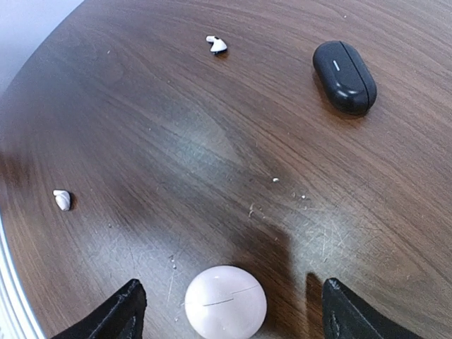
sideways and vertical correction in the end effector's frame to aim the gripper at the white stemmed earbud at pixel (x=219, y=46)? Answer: The sideways and vertical offset from the gripper's axis to the white stemmed earbud at pixel (x=219, y=46) is 0.5 in to the left and 4.3 in up.
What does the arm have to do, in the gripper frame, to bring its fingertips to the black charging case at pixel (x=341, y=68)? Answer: In the end effector's own frame, reaching the black charging case at pixel (x=341, y=68) takes a move of 3.1 in to the right, 3.6 in up and 4.0 in forward.
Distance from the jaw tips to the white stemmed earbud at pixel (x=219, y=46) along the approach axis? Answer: The along-axis distance from the fingertips to the white stemmed earbud at pixel (x=219, y=46) works out to 6.8 in.
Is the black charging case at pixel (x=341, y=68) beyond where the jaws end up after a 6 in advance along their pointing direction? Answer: No
